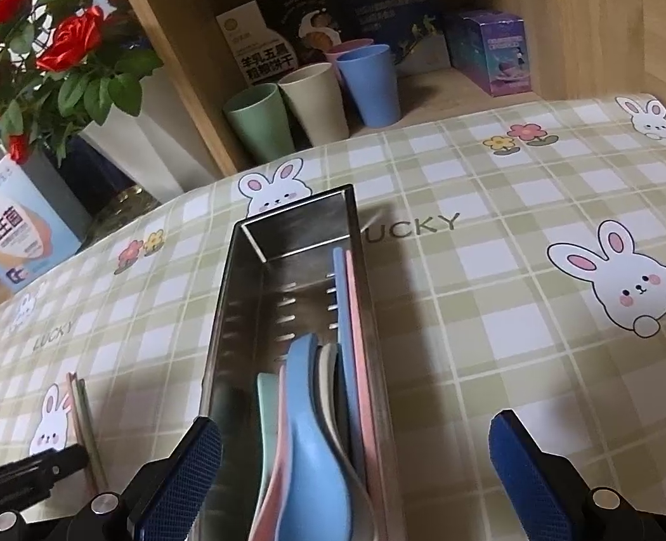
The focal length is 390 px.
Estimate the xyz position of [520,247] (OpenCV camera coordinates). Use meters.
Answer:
(0.126, -0.019, 0.244)

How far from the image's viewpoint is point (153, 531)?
63 millimetres

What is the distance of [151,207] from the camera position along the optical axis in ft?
1.923

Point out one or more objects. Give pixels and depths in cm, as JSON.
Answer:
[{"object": "long stainless-steel utensil tray", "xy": [232, 345], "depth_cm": 22.7}]

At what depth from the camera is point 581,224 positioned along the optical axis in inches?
9.50

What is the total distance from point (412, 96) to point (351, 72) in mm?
146

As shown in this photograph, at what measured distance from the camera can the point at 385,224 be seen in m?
0.304

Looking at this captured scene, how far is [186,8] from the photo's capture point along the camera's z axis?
38.8cm

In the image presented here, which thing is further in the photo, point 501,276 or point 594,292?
point 501,276

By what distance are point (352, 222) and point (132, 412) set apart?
0.687 feet

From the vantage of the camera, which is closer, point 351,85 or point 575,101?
point 575,101

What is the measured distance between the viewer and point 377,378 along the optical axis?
16.4 cm

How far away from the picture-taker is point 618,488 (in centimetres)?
12.1

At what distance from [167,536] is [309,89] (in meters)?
0.461

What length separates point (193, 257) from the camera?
0.368 metres

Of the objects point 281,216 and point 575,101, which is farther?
point 575,101

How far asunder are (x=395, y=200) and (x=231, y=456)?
23.5 centimetres

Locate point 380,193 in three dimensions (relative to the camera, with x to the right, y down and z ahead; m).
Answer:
(0.041, -0.069, 0.340)
